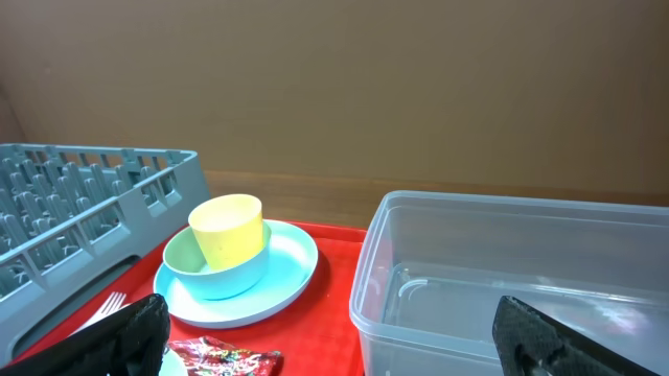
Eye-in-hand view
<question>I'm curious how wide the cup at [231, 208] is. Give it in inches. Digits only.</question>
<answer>2.7</answer>
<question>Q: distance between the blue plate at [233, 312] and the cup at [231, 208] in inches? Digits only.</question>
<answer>4.3</answer>
